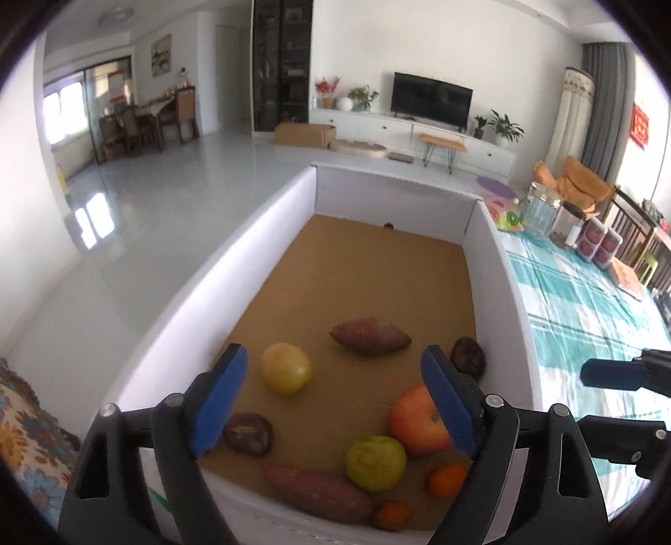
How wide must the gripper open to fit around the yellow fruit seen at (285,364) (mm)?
46
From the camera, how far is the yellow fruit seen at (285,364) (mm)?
209
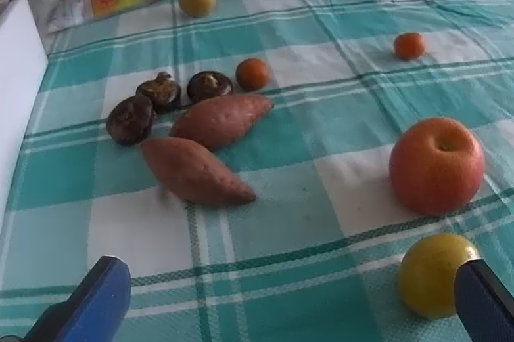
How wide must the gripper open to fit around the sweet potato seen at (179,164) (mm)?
38
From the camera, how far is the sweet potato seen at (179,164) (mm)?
267
